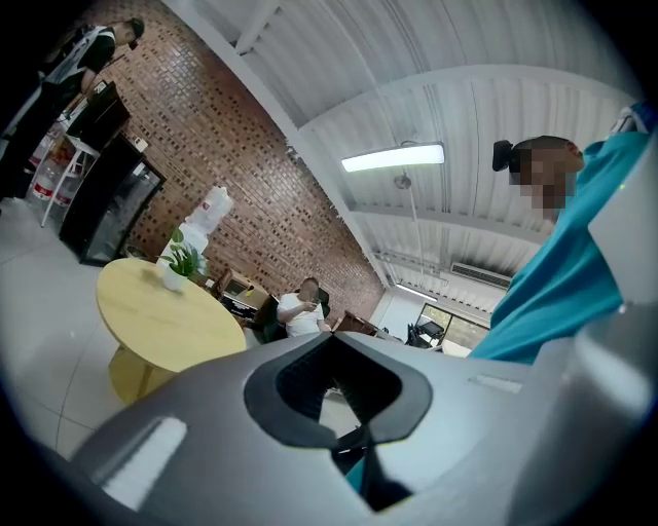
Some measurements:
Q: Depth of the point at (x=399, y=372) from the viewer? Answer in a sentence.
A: It's roughly 56 mm from the lens.
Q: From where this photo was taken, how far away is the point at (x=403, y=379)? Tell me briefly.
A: Estimated at 52 mm.
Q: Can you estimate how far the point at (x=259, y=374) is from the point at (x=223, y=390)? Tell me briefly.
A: 17 mm or so.
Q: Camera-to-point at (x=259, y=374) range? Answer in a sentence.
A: The point at (x=259, y=374) sits about 55 mm away.
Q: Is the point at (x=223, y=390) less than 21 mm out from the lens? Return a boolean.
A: False
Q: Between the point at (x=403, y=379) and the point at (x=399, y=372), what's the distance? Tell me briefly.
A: Straight line: 5 mm.
